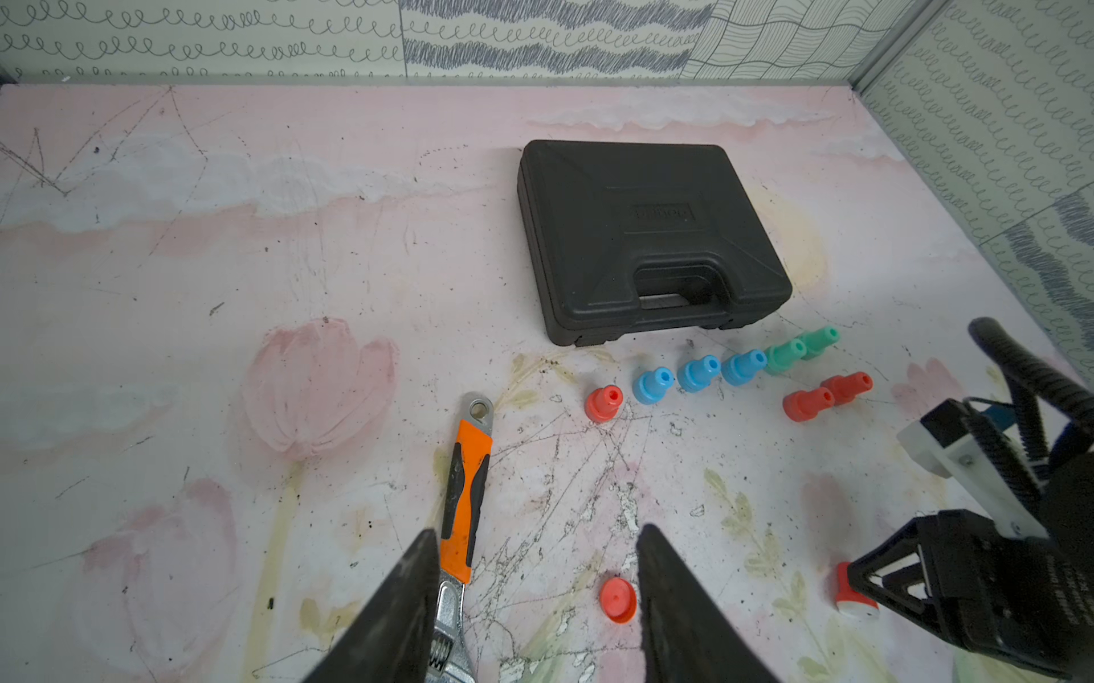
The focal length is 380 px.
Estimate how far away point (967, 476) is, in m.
0.255
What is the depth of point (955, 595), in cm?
22.3
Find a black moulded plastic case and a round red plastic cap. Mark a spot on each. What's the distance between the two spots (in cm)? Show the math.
Black moulded plastic case: pixel (651, 250), depth ≈ 33.9 cm
Round red plastic cap: pixel (617, 593), depth ≈ 28.1 cm
Offset across the image ≈ 25.1 cm
Depth offset = 33.9 - 28.1 = 5.8 cm
Straight-line distance = √(offset across the image² + depth offset²) = √(25.1² + 5.8²) = 25.8 cm
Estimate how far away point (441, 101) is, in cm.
45.6
